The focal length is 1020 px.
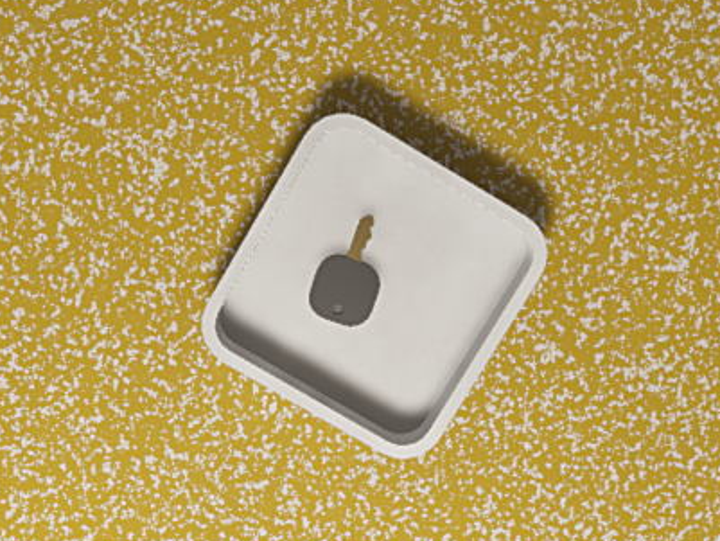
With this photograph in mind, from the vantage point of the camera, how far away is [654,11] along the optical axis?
1.323 feet

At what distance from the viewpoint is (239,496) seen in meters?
0.424

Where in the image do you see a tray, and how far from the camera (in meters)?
(421, 308), 0.413 meters

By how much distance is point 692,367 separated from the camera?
42.1 cm

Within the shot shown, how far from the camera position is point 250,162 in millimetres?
407

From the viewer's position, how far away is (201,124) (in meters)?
0.404

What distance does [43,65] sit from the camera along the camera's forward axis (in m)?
0.400

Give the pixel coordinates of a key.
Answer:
(347, 283)

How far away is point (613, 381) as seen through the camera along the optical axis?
42.1 cm

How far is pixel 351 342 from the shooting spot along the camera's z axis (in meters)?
0.414
